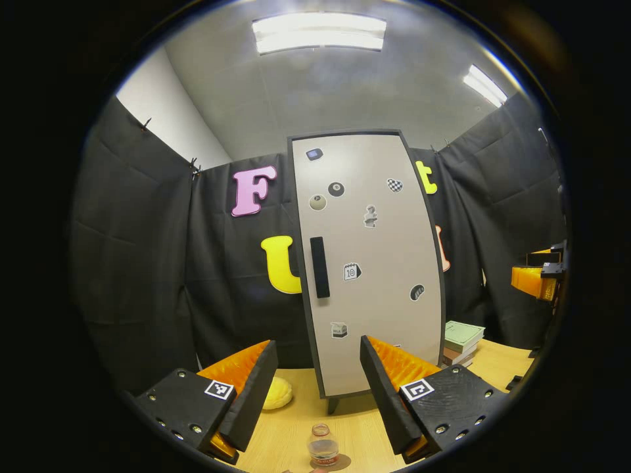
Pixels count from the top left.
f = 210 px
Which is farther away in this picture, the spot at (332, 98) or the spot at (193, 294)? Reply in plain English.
Given the spot at (332, 98) and the spot at (193, 294), the farther one from the lens is the spot at (332, 98).
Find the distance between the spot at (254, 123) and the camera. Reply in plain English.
Relative to the camera, the spot at (254, 123) sits at a depth of 2.568 meters.
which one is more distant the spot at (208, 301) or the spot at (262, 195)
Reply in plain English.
Of the spot at (208, 301) and the spot at (262, 195), the one farther from the camera is the spot at (262, 195).
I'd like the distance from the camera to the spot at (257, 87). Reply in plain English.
The spot at (257, 87) appears at a camera distance of 1.915 meters.
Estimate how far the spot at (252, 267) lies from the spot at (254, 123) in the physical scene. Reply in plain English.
The segment joining the spot at (254, 123) and the spot at (252, 267) has a length of 2.648 meters.
